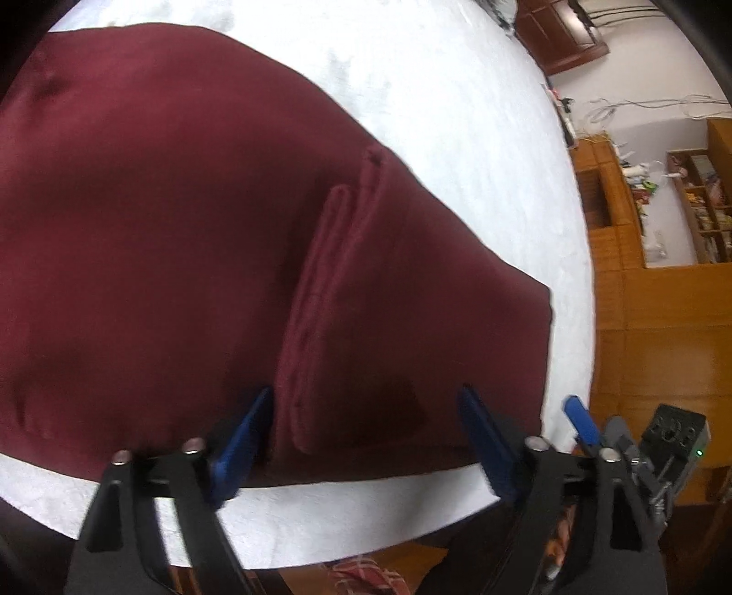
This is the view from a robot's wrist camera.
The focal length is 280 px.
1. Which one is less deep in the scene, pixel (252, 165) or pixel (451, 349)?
Pixel (252, 165).
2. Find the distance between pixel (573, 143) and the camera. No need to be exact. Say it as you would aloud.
Forty-seven inches.
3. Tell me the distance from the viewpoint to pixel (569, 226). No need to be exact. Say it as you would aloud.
Twenty inches.
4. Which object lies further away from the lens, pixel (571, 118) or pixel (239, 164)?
Pixel (571, 118).
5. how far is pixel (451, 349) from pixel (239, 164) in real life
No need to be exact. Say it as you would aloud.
Six inches.
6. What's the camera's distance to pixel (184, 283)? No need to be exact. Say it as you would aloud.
Three inches.
